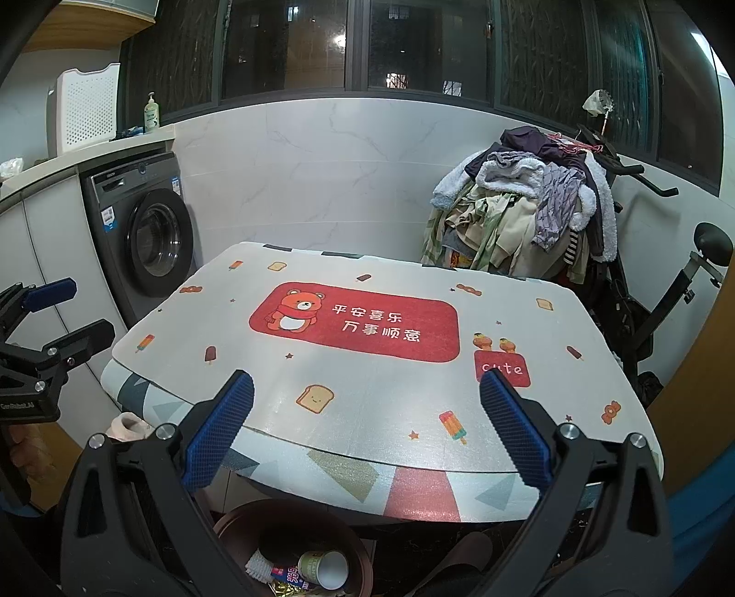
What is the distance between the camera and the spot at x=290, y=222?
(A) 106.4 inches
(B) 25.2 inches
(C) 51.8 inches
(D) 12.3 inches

(C)

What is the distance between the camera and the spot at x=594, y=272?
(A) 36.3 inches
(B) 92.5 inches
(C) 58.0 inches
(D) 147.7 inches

(A)

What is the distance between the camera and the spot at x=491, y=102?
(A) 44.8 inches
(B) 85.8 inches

(A)

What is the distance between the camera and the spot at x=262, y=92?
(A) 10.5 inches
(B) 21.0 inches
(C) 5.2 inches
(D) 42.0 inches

(D)

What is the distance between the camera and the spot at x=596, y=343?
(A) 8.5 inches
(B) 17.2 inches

(B)

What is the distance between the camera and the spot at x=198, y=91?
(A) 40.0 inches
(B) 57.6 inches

(A)

